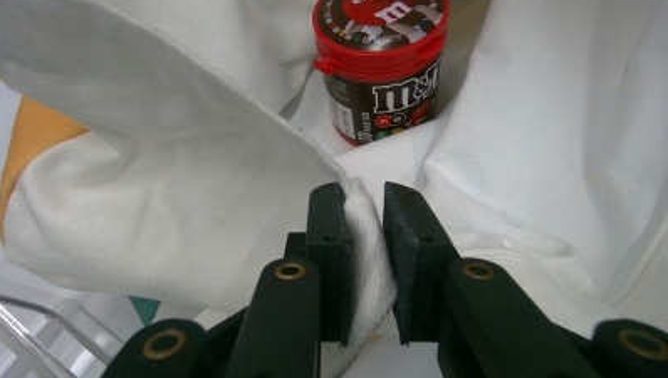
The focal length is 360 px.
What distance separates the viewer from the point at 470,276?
69 millimetres

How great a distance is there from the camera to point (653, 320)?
0.155 metres

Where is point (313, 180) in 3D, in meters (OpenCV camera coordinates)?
(-0.007, -0.003, 0.123)

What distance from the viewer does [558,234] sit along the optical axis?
0.163m

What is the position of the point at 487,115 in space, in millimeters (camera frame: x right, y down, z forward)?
(75, -36, 179)

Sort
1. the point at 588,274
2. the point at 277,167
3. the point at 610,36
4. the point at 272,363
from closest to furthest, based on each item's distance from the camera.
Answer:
the point at 272,363 → the point at 277,167 → the point at 588,274 → the point at 610,36

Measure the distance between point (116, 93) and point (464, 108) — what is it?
14.9cm

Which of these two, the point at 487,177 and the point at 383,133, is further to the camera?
the point at 383,133

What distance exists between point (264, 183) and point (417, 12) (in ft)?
0.344

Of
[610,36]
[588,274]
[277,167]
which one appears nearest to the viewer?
[277,167]

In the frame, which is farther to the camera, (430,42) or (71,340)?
(71,340)

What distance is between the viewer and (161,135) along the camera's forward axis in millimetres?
126

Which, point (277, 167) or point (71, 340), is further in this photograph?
point (71, 340)

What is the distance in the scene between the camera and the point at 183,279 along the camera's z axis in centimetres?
13.2

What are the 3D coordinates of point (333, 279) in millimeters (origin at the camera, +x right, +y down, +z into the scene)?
(0, 19, 76)

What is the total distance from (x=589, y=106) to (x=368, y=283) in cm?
17.4

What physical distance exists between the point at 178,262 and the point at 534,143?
0.172 metres

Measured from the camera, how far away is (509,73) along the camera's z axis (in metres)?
0.188

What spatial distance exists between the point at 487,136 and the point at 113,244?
0.168 metres

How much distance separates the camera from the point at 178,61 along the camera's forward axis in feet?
0.292

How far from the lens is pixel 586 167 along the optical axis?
0.181 meters

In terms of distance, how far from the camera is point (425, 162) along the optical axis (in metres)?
0.177

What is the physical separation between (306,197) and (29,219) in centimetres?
10.0
